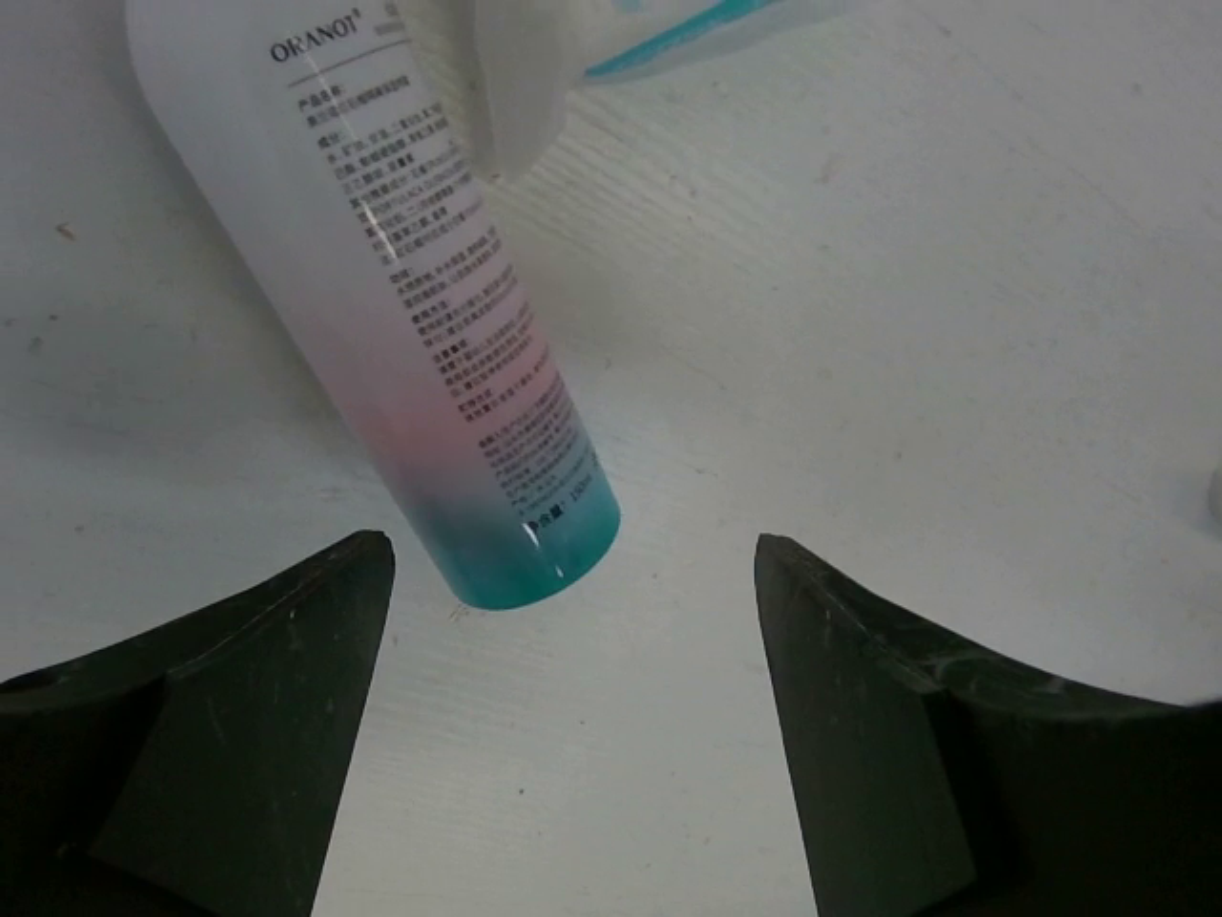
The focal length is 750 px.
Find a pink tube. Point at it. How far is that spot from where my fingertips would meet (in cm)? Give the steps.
Where the fingertips would meet: pixel (569, 550), depth ≈ 14.9 cm
Pink tube: pixel (449, 325), depth ≈ 13.4 cm
Forward = object depth - fingertip depth = 13.4 - 14.9 = -1.5 cm
Right of the fingertips ≈ -2.1 cm
Down from the fingertips ≈ -4.2 cm
Total distance = √(forward² + right² + down²) = √((-1.5)² + (-2.1)² + (-4.2)²) = 4.9 cm
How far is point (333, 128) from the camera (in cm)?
11.6
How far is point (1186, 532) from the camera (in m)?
0.28
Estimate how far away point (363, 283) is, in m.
0.13
